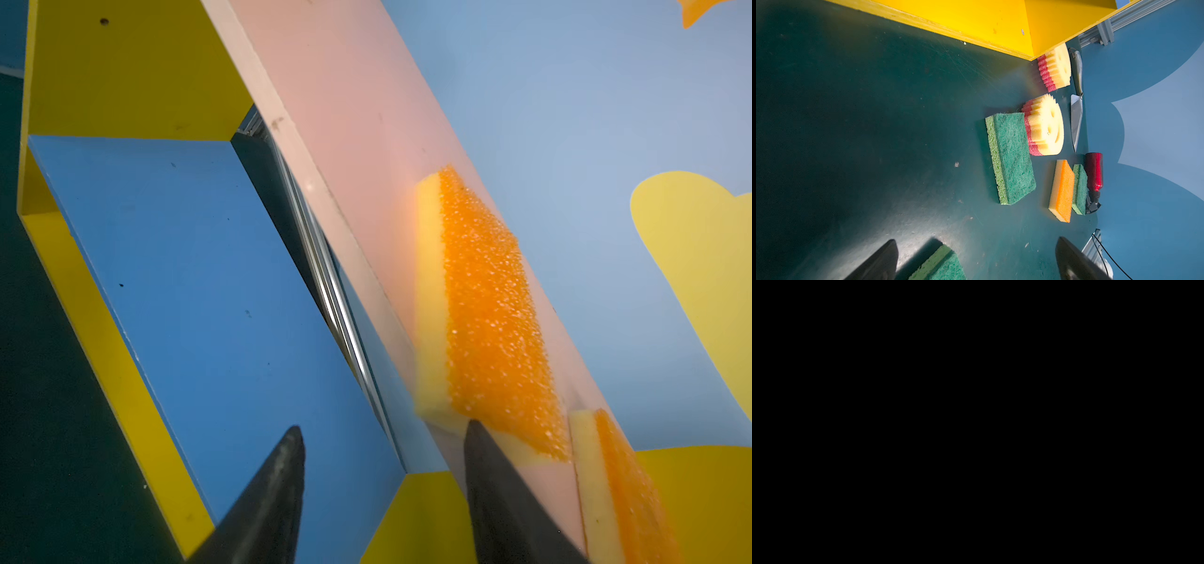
delta depth the metal trowel near x=1076, y=121 vs the green sponge near x=940, y=266?
Answer: 0.334 m
delta depth the red bottle near x=1093, y=172 vs the spot at pixel x=945, y=181?
Answer: 0.339 m
delta depth the spot at pixel x=1069, y=164 vs the spot at pixel x=1001, y=135?
Answer: 0.236 m
delta depth the spot at pixel x=1120, y=20 vs the spot at pixel x=1048, y=214?
Answer: 0.219 m
How far back from the lens is the spot at pixel x=993, y=208?
Answer: 0.214 m
What's the depth to the spot at pixel x=952, y=95?
Answer: 0.180 m
Say how far the red bottle near x=1093, y=172 is from the green sponge near x=940, y=266.
Answer: 0.553 m
